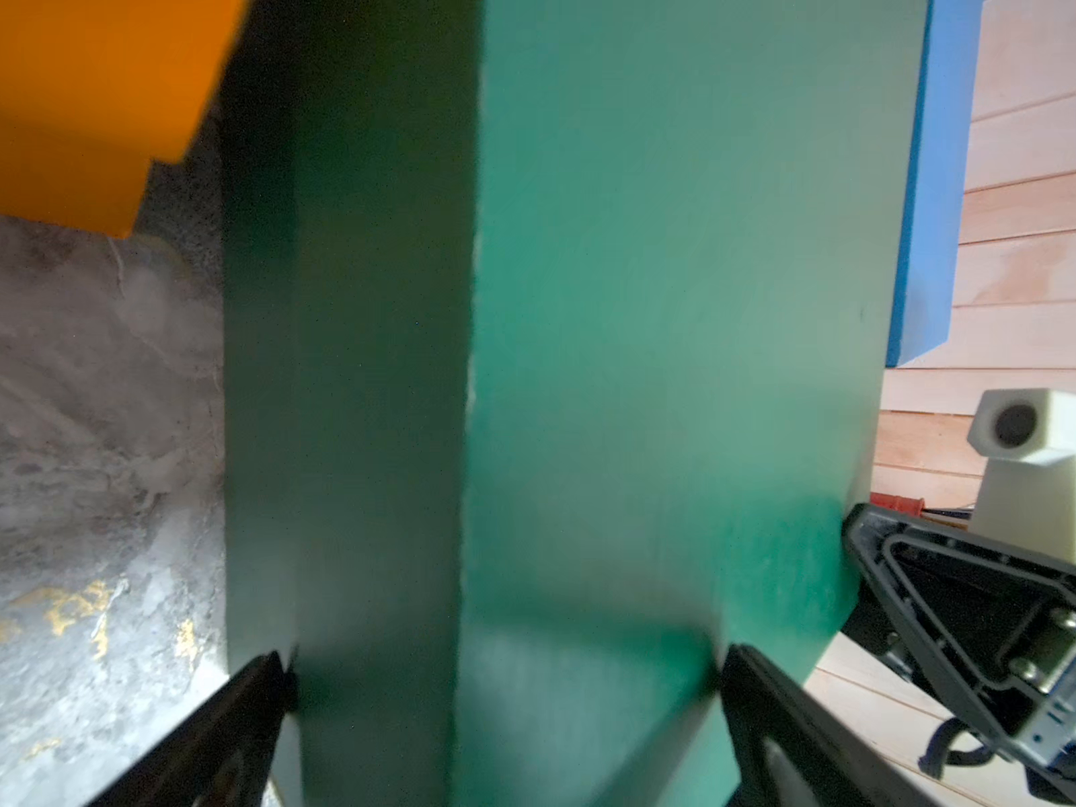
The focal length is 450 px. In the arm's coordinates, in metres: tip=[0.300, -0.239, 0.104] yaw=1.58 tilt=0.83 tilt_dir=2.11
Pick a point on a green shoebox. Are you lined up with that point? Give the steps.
Green shoebox: at (639, 280)
Going straight down, the gripper lands at: (505, 668)
Offset right in the picture: about -0.009 m (measured parallel to the ground, though from here the point appears right of the landing spot)
Offset up in the picture: about 0.069 m
Picture right, in the arm's axes = (cos(yaw), sin(yaw)) = (cos(1.58), sin(1.58)) = (-0.009, 1.000)
Picture up, in the arm's axes = (-sin(yaw), cos(yaw)) = (-1.000, -0.009)
Move = offset right * picture right + offset up * picture up = -0.009 * (-0.009, 1.000) + 0.069 * (-1.000, -0.009) = (-0.069, -0.010) m
New position = tip + move = (0.300, -0.239) + (-0.069, -0.010) = (0.231, -0.249) m
Length of the move = sqrt((-0.069)^2 + (-0.010)^2) = 0.070 m
Lined up (within 0.02 m)? 0.070 >= 0.02, so no
